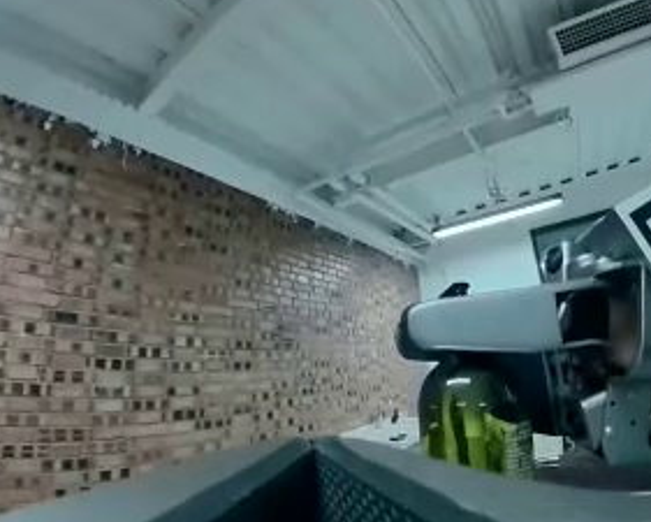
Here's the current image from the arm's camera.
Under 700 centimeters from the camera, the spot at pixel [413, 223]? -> Yes.
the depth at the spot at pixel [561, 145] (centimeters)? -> 366.8
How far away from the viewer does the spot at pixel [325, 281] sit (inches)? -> 145.3
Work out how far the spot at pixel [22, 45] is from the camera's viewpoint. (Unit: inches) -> 69.4
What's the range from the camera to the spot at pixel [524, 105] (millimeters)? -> 2558
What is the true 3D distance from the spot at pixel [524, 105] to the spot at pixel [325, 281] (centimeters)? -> 251.0
